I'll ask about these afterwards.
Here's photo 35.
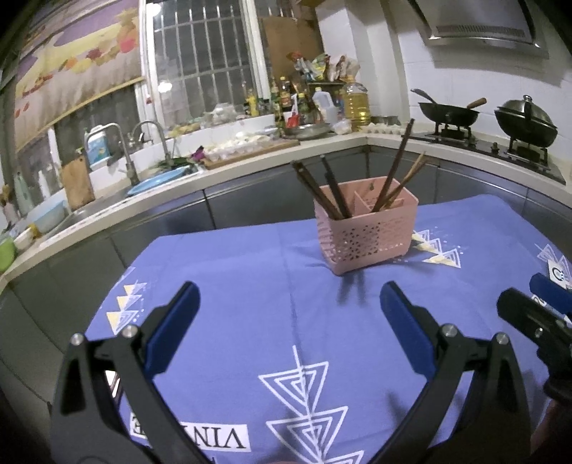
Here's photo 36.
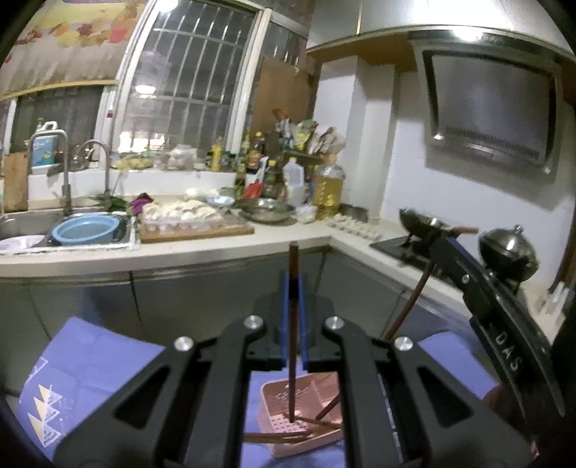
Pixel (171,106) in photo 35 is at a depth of 1.073 metres.
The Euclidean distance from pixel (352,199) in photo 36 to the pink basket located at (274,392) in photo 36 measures 1.217 metres.
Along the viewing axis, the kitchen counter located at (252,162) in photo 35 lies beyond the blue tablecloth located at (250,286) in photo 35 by 0.381 metres.
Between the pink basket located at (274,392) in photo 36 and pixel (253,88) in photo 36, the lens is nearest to the pink basket located at (274,392) in photo 36.
